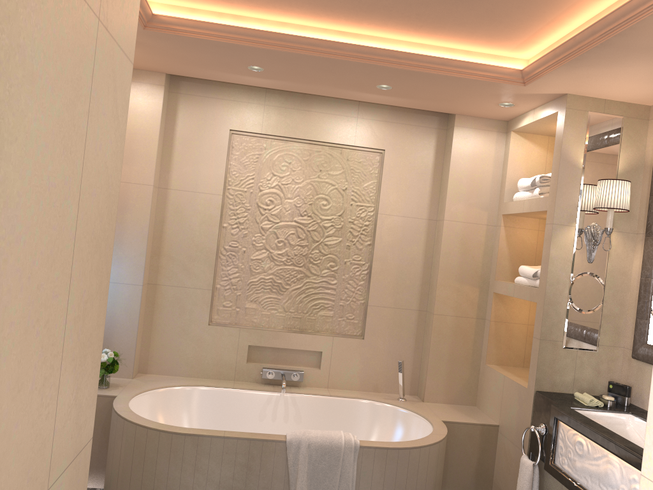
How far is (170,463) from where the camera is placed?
2764 millimetres

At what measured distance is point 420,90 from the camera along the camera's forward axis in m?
3.37

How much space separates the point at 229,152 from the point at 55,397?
3.21m

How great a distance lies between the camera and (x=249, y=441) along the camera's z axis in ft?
9.16

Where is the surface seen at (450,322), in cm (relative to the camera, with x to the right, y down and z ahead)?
(84, 53, 384)

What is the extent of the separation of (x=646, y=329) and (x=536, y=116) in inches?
54.2

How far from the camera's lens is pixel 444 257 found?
3.83 metres

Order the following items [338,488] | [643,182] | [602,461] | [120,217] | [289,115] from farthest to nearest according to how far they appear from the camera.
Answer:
[289,115] → [120,217] → [643,182] → [338,488] → [602,461]

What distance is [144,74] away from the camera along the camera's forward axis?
11.8 feet

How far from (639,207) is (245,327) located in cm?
253

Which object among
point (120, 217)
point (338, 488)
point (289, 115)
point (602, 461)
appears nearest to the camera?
point (602, 461)

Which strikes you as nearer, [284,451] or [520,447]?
[284,451]

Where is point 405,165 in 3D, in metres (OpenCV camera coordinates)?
(0.55, -0.55, 3.94)

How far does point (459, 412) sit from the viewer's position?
3.67 metres

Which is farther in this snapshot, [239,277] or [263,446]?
[239,277]

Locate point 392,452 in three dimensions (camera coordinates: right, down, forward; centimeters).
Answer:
(34, 106, 288)

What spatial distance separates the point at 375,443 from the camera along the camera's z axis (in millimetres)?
2909

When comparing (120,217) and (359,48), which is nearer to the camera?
(359,48)

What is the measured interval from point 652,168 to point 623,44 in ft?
3.27

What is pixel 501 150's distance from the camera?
3862 millimetres

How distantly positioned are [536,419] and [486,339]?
826 mm

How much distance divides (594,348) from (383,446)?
4.29 ft

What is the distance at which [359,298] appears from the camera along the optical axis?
3.94m
